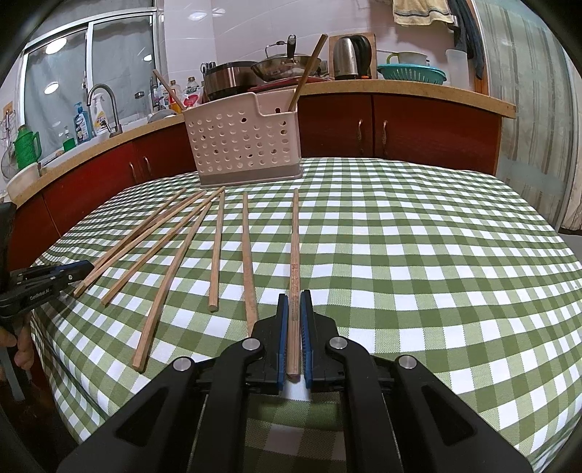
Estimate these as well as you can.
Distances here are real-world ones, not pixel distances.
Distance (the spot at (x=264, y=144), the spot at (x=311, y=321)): 29.3 cm.
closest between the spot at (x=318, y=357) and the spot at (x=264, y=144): The spot at (x=318, y=357).
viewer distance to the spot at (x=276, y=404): 8.7 cm.
